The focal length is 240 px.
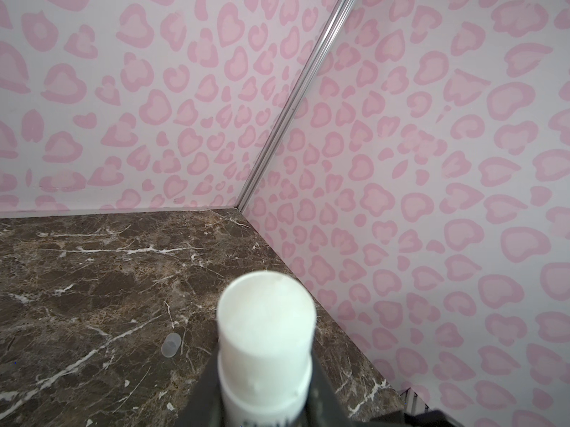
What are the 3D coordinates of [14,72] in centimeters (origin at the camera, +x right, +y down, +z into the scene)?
(-40.8, -20.0, 32.0)

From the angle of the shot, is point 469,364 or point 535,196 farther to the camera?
point 469,364

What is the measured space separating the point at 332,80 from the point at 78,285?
781 mm

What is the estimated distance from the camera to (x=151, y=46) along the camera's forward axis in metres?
0.433

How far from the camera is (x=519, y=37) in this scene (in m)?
0.542

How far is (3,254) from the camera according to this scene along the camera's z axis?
1.101 ft

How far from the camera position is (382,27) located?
666 millimetres

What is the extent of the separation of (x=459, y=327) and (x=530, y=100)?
0.478 meters

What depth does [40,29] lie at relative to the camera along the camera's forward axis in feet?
1.040

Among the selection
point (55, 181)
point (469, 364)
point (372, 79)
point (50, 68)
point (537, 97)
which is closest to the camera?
point (50, 68)

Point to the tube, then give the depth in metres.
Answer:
(265, 325), 0.053 metres

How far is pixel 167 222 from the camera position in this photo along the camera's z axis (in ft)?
1.979

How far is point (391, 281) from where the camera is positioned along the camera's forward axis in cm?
67.8

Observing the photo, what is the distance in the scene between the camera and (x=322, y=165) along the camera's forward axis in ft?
2.514

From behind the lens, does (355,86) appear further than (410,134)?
Yes

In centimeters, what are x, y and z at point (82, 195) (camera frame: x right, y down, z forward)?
(-44.7, -3.8, 48.6)

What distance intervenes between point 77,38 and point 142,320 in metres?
0.446

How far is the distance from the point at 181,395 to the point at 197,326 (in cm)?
10.9
